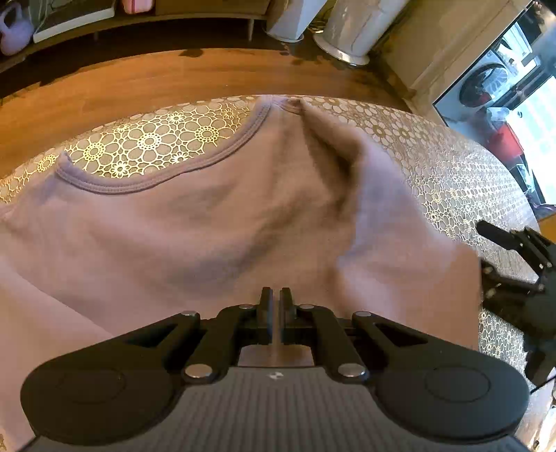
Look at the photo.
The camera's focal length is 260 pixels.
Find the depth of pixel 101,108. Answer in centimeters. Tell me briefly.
From the lens, pixel 101,108 is about 67.2 centimeters away.
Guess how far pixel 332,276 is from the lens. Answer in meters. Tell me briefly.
In camera coordinates, pixel 332,276 has a depth of 0.152 meters.
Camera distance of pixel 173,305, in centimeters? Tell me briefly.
Pixel 173,305 appears at a camera distance of 13.5 centimeters.
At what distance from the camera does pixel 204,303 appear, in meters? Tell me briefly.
Relative to the camera, pixel 204,303 sits at a depth of 0.136 meters.
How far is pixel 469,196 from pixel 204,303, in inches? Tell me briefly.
The vector from pixel 469,196 to pixel 204,303 has a length of 12.7 inches.
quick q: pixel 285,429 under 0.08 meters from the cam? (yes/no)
Yes
